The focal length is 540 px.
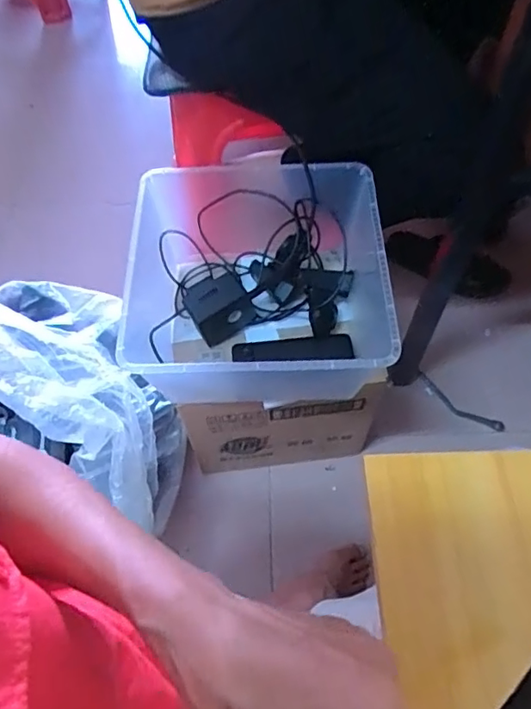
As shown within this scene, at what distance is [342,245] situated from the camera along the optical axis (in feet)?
2.486

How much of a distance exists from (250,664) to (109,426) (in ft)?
1.758

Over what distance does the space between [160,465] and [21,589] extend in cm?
57.1

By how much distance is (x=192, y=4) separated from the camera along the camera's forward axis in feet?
2.149

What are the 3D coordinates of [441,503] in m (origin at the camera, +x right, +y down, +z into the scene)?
(0.136, 0.115, 0.419)

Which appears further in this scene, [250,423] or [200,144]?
[200,144]

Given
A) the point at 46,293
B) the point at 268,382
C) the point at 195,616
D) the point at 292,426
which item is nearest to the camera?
the point at 195,616

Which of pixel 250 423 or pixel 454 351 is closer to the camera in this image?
pixel 250 423

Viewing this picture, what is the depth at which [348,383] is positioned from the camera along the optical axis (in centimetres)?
63.6

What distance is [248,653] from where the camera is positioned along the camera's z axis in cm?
20.7

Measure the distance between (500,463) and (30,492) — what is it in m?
0.339

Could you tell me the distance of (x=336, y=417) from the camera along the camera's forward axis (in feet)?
2.624

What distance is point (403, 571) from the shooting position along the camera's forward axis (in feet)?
1.328

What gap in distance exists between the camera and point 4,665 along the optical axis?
0.215 metres

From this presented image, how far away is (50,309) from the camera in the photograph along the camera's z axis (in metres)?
0.884

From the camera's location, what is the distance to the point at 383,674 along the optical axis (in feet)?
0.658

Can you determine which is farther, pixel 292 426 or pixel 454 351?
pixel 454 351

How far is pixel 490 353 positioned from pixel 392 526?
2.490 ft

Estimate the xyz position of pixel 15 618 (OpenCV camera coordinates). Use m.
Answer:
(-0.104, 0.110, 0.227)

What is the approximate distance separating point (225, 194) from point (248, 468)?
478 mm

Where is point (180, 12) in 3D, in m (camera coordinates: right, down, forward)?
(-0.108, -0.434, 0.675)

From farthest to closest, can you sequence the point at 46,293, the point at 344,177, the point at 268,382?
the point at 46,293 → the point at 344,177 → the point at 268,382

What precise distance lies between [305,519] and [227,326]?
425 mm
